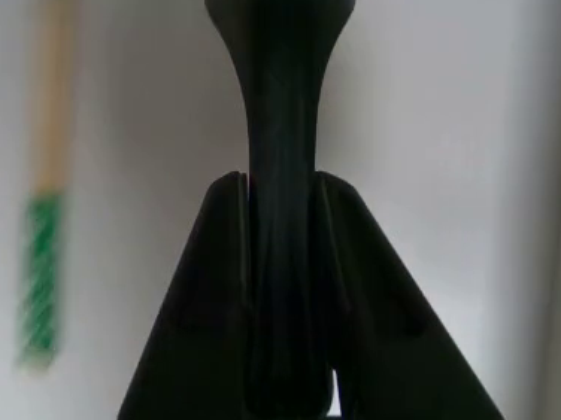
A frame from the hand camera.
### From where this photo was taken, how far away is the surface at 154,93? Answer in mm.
208 mm

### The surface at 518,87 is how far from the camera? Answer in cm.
23.4 cm

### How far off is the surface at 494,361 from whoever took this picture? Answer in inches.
9.3 in

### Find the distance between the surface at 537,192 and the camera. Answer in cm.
23.7 cm

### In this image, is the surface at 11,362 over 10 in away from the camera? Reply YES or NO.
NO

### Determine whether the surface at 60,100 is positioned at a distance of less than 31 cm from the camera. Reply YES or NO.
YES

